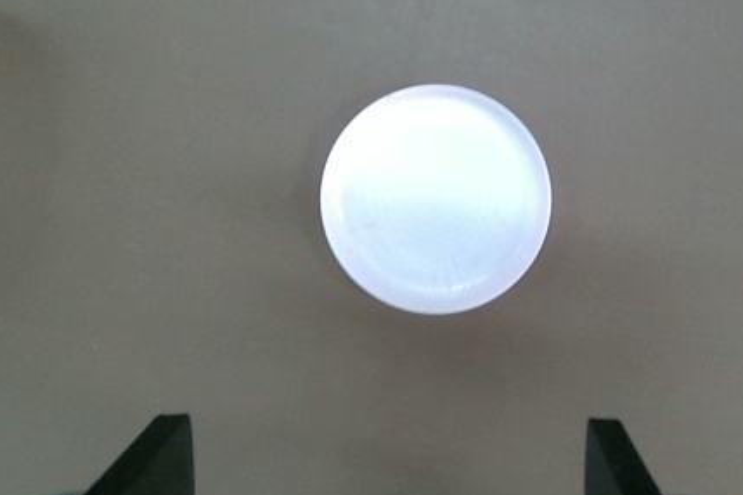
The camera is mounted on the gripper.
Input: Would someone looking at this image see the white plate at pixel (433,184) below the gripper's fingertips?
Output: No
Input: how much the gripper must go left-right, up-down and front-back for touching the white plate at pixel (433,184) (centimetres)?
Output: Right: 0.9 centimetres, then up: 2.1 centimetres, then forward: 39.0 centimetres
